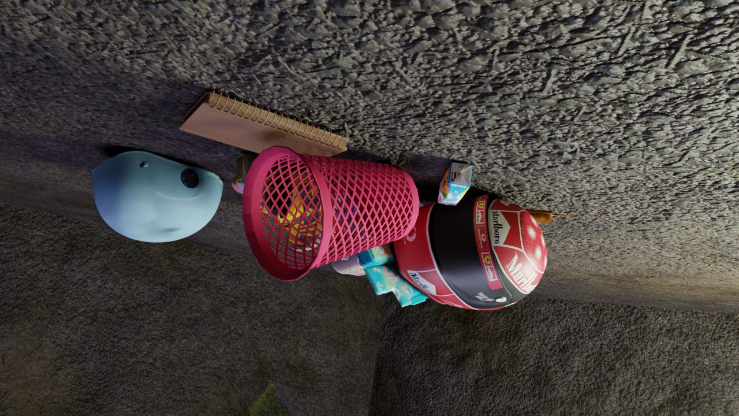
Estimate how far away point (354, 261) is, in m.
1.196
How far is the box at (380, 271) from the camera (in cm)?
99.0
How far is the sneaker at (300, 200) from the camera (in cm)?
95.2
